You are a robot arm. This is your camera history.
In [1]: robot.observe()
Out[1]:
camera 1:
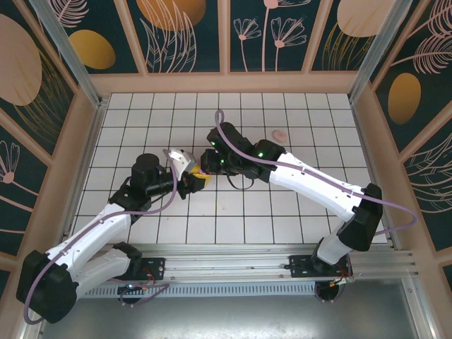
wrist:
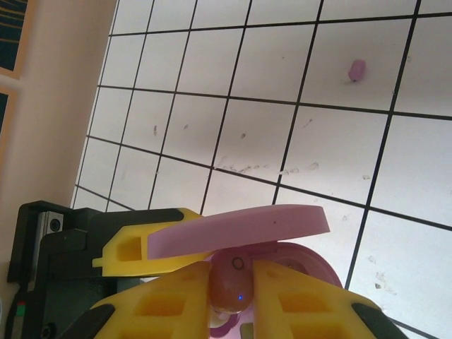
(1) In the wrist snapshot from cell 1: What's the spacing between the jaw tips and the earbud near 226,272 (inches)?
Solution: 0.4
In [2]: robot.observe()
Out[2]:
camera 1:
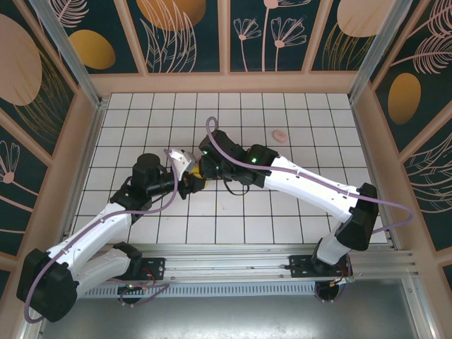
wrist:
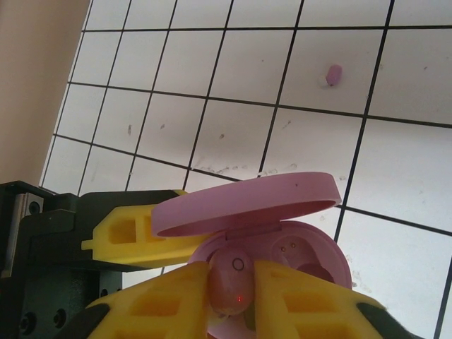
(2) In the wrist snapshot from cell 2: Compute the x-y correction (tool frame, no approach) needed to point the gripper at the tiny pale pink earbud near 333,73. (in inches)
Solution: 4.6 to the right, 1.3 up
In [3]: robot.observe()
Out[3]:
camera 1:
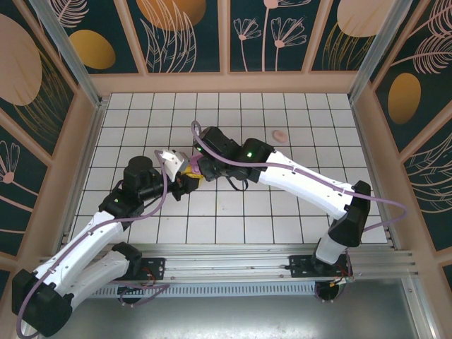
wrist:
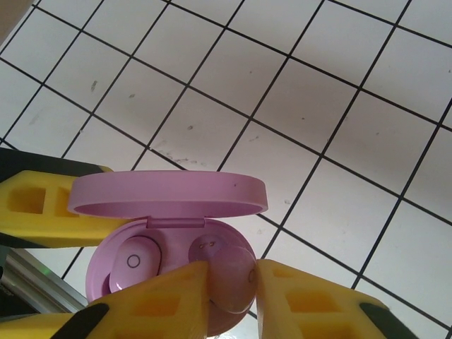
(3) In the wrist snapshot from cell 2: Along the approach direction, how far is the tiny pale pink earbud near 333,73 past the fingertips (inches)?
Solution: 10.0
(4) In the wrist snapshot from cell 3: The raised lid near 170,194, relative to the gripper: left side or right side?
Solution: left
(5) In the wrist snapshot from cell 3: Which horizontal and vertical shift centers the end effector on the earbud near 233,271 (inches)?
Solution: 0.0 to the right, 0.3 up
